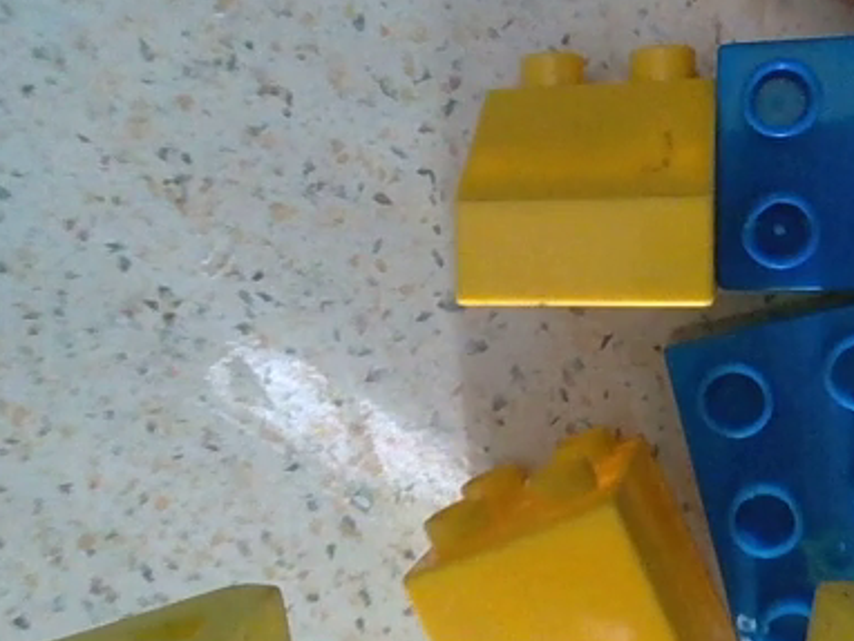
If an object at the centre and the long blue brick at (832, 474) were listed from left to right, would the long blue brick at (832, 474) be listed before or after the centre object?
After
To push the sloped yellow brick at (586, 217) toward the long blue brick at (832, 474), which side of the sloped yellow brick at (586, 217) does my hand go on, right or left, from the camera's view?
Left
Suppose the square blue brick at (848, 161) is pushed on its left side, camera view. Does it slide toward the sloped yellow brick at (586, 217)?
No
